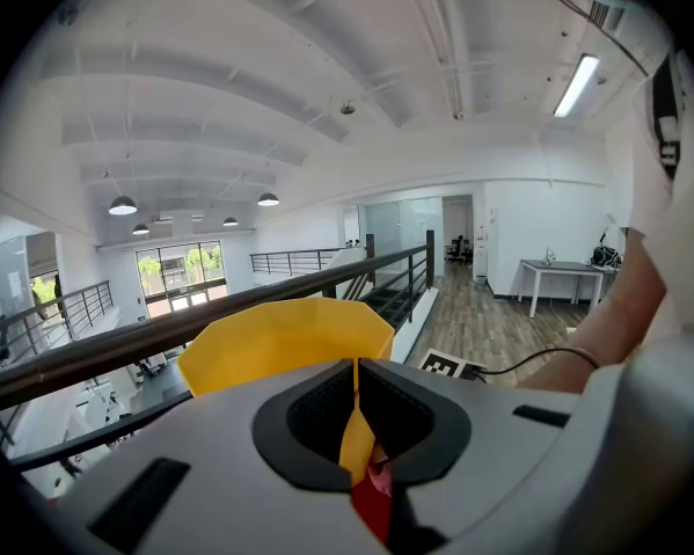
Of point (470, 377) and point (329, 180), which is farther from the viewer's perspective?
point (329, 180)

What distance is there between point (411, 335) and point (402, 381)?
2122 mm

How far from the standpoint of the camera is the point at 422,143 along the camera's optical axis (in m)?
2.72

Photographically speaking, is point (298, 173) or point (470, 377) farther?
point (298, 173)

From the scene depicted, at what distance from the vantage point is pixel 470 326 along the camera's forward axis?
2.17m

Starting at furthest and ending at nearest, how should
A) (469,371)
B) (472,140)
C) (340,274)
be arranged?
(472,140), (340,274), (469,371)

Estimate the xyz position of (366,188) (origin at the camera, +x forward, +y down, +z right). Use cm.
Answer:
(362.2, -199.4, 42.9)

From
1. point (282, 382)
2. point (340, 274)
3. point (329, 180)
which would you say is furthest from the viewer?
point (329, 180)

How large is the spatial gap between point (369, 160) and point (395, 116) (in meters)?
1.06

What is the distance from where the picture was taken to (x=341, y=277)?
83.5cm

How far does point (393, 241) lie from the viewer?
4905 mm

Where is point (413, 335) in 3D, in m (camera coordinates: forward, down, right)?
(1.960, 0.700, 0.789)

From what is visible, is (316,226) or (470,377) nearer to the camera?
(470,377)

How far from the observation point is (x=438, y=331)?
85.66 inches

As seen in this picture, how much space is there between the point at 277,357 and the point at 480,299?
3829 mm

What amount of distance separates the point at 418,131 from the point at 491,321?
366.1 centimetres

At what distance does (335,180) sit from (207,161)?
2.93 meters

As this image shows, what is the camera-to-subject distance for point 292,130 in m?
2.76

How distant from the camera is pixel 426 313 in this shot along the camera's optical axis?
2.45 meters

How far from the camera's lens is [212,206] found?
14.688ft

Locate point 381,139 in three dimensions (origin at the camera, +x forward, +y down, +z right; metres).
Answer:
(3.002, -2.853, 0.695)

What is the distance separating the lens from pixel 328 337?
8.51 inches

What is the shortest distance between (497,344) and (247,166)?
19.067 ft
